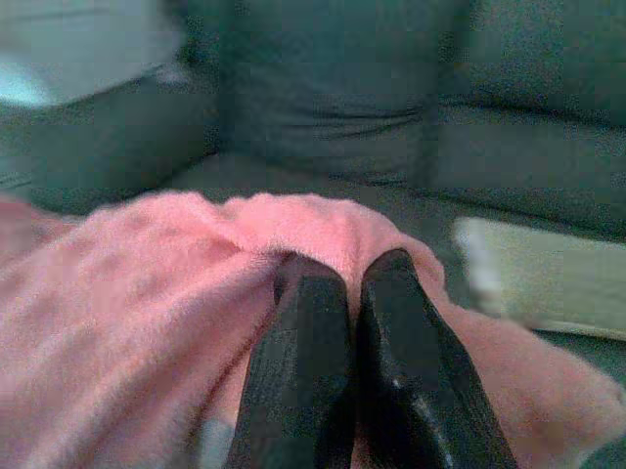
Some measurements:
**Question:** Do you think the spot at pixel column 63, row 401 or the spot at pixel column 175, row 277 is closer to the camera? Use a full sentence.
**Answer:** For the spot at pixel column 63, row 401 versus the spot at pixel column 175, row 277, closer to the camera is the spot at pixel column 63, row 401.

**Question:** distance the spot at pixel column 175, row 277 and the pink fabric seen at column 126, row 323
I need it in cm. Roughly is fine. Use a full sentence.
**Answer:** The distance separating the spot at pixel column 175, row 277 and the pink fabric seen at column 126, row 323 is roughly 2 cm.

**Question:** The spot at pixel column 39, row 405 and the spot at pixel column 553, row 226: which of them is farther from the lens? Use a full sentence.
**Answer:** Given the spot at pixel column 39, row 405 and the spot at pixel column 553, row 226, the farther one from the lens is the spot at pixel column 553, row 226.

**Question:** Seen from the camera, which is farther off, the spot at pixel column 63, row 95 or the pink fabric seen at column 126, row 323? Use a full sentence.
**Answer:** In terms of distance to the camera, between the spot at pixel column 63, row 95 and the pink fabric seen at column 126, row 323 the larger belongs to the spot at pixel column 63, row 95.

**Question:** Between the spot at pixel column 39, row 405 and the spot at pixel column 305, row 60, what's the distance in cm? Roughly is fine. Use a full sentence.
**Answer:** The direct distance between the spot at pixel column 39, row 405 and the spot at pixel column 305, row 60 works out to 90 cm.

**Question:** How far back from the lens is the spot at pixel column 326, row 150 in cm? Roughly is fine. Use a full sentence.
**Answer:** The spot at pixel column 326, row 150 is at a depth of 91 cm.

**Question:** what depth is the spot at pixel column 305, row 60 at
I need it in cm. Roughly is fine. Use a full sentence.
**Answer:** The scene depth at the spot at pixel column 305, row 60 is 88 cm.

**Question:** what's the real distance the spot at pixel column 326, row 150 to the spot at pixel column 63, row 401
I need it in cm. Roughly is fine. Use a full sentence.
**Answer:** The real-world distance between the spot at pixel column 326, row 150 and the spot at pixel column 63, row 401 is approximately 86 cm.

